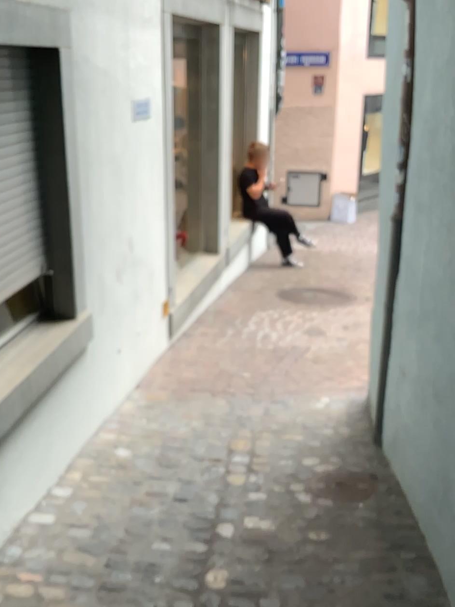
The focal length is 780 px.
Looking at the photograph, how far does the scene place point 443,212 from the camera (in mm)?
2601

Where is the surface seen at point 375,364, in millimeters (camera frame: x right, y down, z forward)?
(708, 293, 3720)

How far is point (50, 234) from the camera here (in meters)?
3.43

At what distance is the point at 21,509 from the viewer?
3.03 meters

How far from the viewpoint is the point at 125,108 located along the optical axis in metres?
4.35

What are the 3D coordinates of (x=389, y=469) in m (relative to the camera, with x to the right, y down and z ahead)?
(0.72, 0.74, 3.42)

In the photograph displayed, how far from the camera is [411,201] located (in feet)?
10.3

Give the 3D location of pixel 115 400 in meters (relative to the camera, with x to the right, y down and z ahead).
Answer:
(-0.63, 0.54, 4.30)

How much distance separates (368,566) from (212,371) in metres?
2.30

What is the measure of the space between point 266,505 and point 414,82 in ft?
5.87

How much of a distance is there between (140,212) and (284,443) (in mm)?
1740

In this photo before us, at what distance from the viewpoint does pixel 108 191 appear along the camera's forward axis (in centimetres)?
407

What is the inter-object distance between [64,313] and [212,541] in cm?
126

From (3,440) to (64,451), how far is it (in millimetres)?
703

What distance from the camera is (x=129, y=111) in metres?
4.42

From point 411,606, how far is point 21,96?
7.85 feet

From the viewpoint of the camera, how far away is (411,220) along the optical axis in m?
3.14

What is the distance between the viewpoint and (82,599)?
99.3 inches
